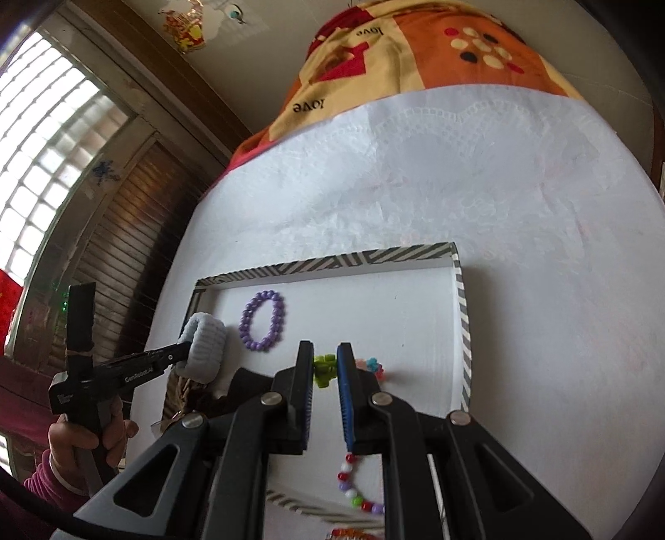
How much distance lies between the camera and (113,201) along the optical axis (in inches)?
16.06

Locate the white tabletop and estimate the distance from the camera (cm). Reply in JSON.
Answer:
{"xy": [519, 200], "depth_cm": 19.1}

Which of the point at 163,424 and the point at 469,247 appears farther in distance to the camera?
the point at 163,424

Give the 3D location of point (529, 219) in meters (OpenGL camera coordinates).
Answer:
(0.203, 0.063, -0.181)

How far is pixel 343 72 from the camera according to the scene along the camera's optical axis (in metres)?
0.30

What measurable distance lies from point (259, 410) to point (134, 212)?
1.994ft

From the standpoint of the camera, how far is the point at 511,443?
12.1 centimetres

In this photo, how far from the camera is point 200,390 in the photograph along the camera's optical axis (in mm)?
266

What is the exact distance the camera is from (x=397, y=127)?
0.25 m

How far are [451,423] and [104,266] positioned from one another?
62.1 centimetres

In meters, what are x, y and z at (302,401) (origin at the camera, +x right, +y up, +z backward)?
(-0.006, -0.040, -0.081)

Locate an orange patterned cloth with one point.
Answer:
(415, 50)

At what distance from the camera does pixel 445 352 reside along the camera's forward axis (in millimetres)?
180

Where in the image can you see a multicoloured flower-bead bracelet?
(323, 370)

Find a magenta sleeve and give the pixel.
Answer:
(50, 487)

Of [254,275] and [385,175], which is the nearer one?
[385,175]

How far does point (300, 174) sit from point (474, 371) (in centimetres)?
31.1

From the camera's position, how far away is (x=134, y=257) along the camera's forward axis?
1.550 feet

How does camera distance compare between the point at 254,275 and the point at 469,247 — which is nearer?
the point at 469,247

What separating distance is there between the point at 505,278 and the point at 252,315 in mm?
272

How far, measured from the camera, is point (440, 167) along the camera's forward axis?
23.4 cm
